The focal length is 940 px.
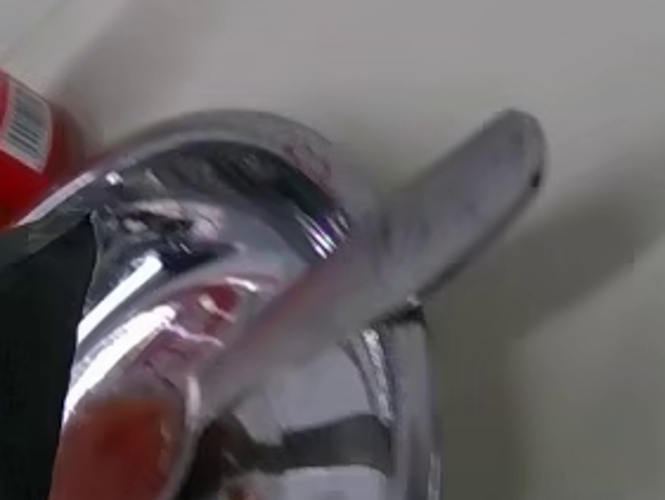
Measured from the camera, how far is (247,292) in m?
0.165

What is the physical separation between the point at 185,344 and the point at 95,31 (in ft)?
0.445

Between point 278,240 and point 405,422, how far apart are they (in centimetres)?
5.3

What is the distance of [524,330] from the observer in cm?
13.0

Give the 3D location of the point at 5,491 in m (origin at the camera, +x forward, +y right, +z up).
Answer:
(0.077, -0.026, -0.019)

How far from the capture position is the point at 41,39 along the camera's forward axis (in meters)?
0.293

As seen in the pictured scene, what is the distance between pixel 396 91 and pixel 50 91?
136mm

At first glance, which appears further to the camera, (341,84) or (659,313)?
(341,84)

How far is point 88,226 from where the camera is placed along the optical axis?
0.099 metres

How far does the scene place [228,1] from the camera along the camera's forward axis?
0.745 ft

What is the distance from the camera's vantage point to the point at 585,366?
120mm

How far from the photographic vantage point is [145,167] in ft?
0.577

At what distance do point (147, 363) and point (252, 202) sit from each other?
0.034 m

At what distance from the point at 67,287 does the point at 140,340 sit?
81 mm

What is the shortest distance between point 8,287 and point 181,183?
0.099m

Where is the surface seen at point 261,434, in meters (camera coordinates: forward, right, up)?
(0.141, -0.011, -0.027)

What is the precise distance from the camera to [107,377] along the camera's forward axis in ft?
0.553

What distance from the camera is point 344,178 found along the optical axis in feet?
0.465

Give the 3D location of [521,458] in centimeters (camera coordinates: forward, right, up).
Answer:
(12.1, 2.4, -2.6)
